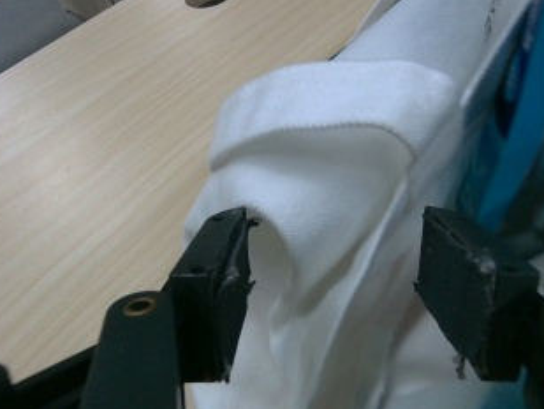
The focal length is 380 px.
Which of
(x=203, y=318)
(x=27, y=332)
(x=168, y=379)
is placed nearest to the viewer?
(x=168, y=379)

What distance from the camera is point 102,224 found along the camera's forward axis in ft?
0.829

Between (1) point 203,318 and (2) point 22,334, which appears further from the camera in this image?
(2) point 22,334

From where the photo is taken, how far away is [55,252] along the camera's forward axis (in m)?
0.247

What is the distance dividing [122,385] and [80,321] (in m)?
0.190

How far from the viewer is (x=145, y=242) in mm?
239

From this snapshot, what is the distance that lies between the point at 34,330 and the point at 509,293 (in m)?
0.238

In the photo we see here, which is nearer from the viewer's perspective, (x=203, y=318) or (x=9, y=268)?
(x=203, y=318)

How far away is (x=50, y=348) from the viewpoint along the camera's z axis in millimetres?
212

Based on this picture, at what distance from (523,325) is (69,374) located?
81mm

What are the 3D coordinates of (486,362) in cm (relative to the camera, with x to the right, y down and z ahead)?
(4.1, 3.0, 7.0)

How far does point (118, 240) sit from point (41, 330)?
2.43 inches

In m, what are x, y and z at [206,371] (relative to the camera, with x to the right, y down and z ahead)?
(-0.013, 0.033, 0.076)

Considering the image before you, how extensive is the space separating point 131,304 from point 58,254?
0.682ft

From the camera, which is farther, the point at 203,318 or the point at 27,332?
the point at 27,332

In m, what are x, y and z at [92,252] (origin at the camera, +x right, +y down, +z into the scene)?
(-0.108, 0.030, 0.242)

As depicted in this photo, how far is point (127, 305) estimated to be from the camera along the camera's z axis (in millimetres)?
67

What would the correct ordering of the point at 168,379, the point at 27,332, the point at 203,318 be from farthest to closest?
1. the point at 27,332
2. the point at 203,318
3. the point at 168,379

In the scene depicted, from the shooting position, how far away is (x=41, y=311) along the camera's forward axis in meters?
0.225

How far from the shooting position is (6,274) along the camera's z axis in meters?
0.244

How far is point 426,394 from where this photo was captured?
0.159m

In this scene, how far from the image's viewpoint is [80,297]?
22.6 centimetres
